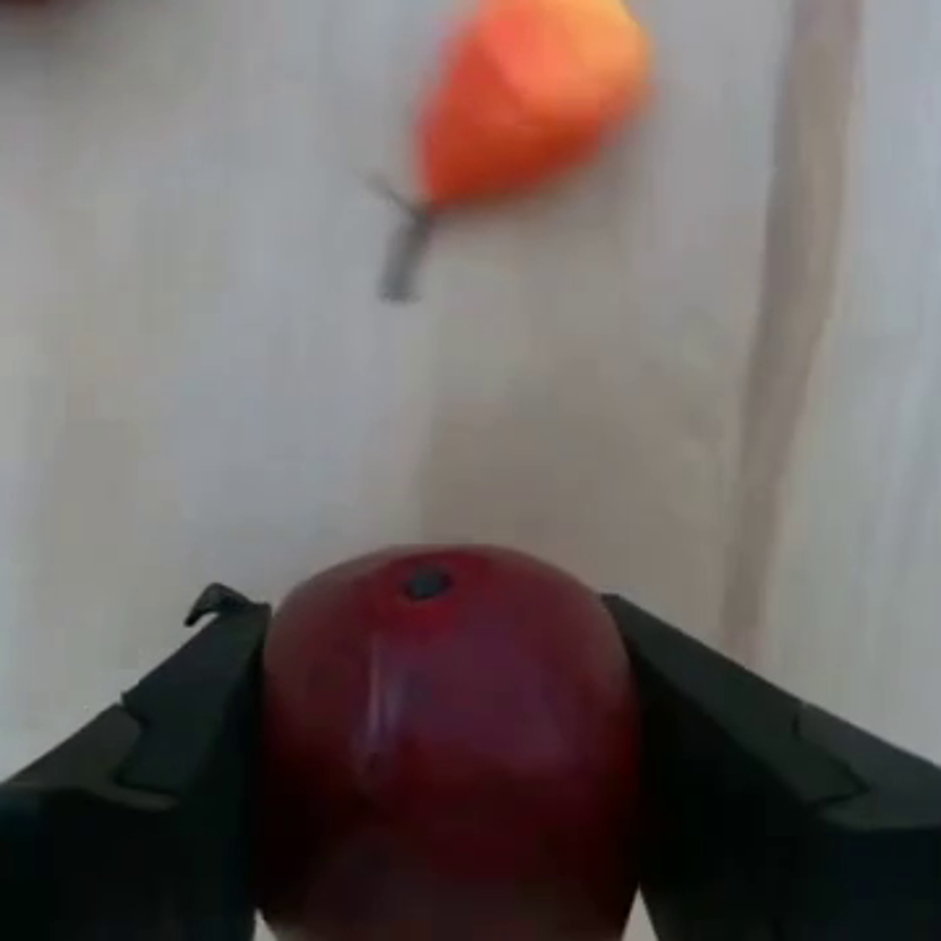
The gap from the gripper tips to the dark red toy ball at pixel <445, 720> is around 1.3 inches.
